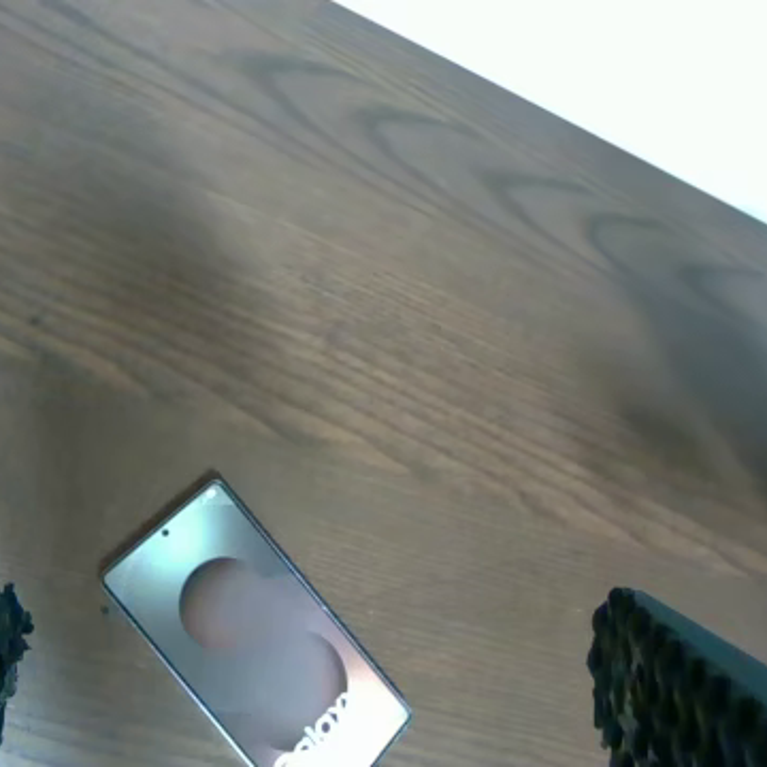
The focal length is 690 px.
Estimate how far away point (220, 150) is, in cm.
44.3
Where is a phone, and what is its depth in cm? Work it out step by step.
Pixel: (258, 650)
Opposite edges: (194, 700), (319, 596)
Apparent size = √((319 - 194)² + (700 - 596)²) = 163 px
Physical size ≈ 7.9 cm
Distance = focal length × physical size / apparent size = 690 × 7.9 / 163 = 33.4 cm
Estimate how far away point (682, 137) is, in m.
0.59
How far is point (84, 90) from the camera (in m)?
0.42
